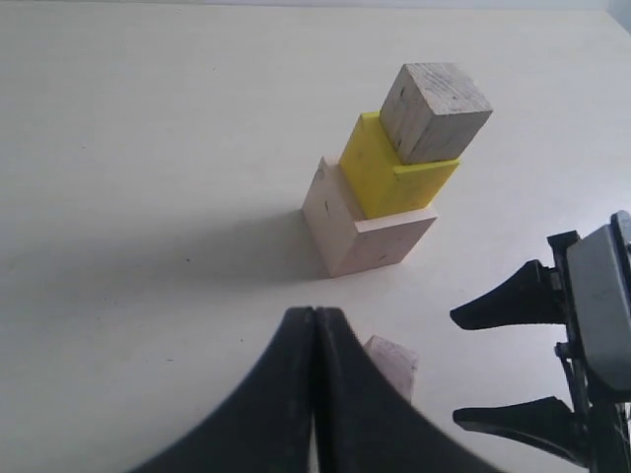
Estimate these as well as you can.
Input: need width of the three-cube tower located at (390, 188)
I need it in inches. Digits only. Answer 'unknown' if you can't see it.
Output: 3.4
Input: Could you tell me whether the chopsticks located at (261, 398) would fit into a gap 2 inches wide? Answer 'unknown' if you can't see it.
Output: unknown
